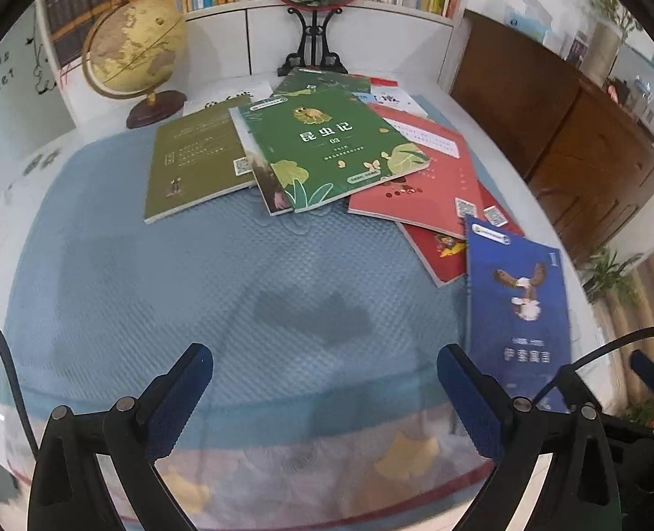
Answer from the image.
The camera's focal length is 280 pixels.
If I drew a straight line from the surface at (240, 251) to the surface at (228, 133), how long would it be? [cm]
19.0 centimeters or so.
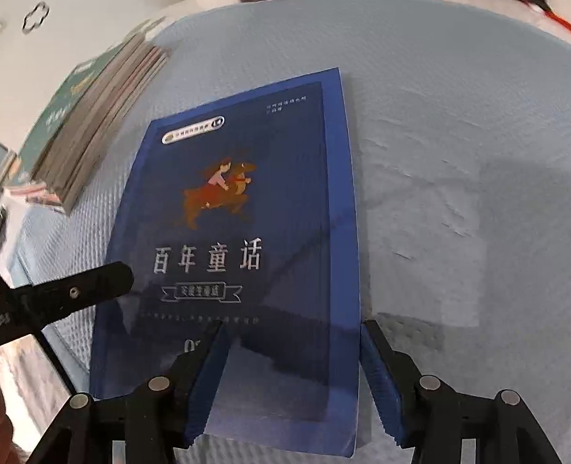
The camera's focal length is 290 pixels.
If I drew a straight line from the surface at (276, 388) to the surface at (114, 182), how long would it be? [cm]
21.8 centimeters or so.
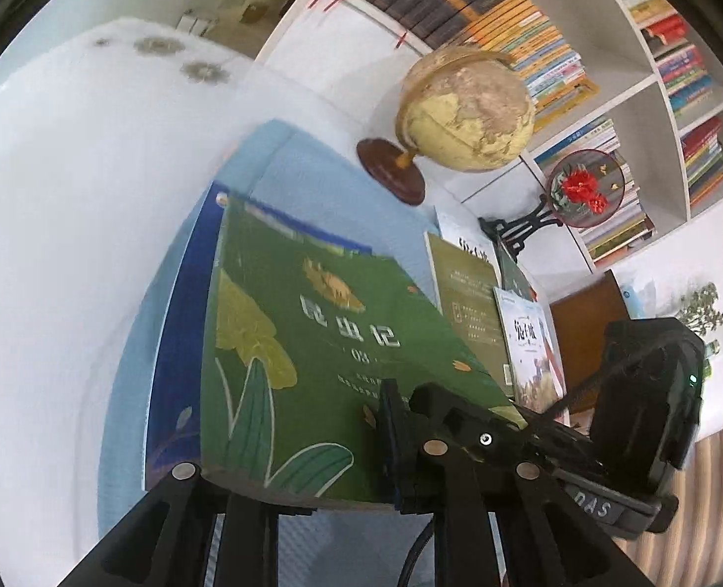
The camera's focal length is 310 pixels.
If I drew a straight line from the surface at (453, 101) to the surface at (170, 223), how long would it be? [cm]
30.8 centimeters or so.
